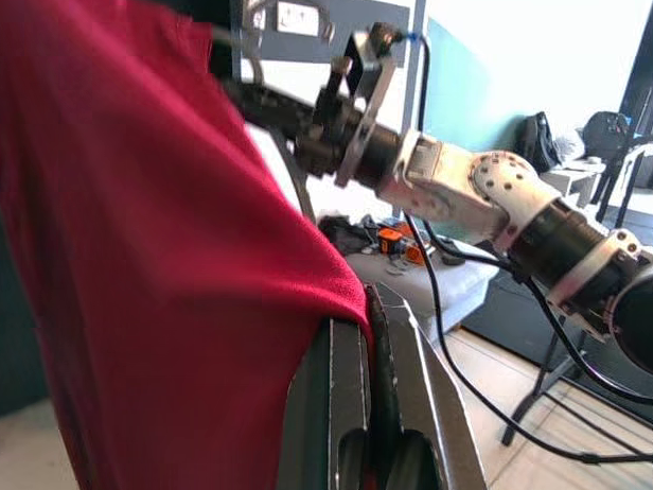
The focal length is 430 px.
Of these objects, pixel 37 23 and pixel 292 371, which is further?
pixel 37 23

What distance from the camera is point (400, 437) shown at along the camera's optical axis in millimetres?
64

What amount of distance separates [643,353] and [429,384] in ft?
0.89

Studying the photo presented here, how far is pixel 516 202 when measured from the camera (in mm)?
300

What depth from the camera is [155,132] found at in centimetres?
10.9

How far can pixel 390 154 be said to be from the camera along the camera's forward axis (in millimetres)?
327

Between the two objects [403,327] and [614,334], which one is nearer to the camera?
[403,327]

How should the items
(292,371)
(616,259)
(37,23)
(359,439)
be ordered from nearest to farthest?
(359,439) < (292,371) < (37,23) < (616,259)

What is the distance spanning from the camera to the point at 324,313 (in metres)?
0.08

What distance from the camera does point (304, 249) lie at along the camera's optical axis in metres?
0.10

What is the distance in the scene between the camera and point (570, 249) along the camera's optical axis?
0.29m

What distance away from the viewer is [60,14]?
0.13m

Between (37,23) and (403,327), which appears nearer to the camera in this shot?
(403,327)

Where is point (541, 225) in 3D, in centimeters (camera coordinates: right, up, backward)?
(14.8, 1.4, -29.3)

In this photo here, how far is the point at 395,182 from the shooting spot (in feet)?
1.09

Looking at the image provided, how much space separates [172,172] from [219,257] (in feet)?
0.08

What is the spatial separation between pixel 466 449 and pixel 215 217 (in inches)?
2.82

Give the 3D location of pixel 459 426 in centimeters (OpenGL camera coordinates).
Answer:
(2.0, -2.8, -6.5)

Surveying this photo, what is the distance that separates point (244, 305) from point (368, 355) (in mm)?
31

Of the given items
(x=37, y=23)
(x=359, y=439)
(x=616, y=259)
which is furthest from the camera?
(x=616, y=259)

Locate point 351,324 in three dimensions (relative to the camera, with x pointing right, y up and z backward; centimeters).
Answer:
(0.4, -1.5, -7.9)

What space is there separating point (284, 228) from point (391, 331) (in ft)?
0.11
